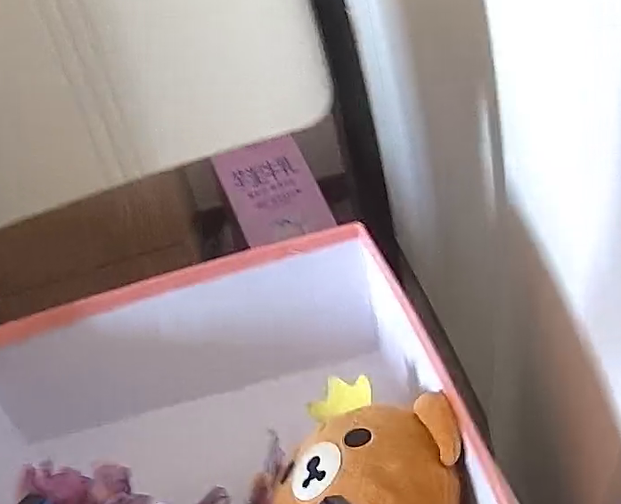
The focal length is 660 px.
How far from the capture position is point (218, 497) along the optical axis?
38.1 centimetres

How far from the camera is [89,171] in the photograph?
41.0cm

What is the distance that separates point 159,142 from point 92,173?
48 millimetres

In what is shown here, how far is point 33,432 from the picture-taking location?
0.442m

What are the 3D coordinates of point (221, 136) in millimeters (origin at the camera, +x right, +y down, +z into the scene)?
(-55, -75, 422)

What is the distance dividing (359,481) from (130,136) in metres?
0.254

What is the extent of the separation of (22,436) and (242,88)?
29.3cm

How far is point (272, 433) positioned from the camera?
0.422 metres

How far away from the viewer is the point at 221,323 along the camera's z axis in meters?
0.435

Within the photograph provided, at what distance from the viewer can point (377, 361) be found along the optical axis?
1.470 ft

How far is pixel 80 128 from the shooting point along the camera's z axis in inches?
15.67

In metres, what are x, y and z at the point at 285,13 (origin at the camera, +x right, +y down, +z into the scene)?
(-0.011, -0.149, 0.397)

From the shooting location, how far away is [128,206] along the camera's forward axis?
2.851 ft

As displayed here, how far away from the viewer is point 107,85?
39.1 cm

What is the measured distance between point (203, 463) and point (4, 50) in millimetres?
293

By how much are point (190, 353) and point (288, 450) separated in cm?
9.5

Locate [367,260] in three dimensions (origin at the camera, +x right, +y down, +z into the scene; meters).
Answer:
(0.037, 0.005, 0.426)
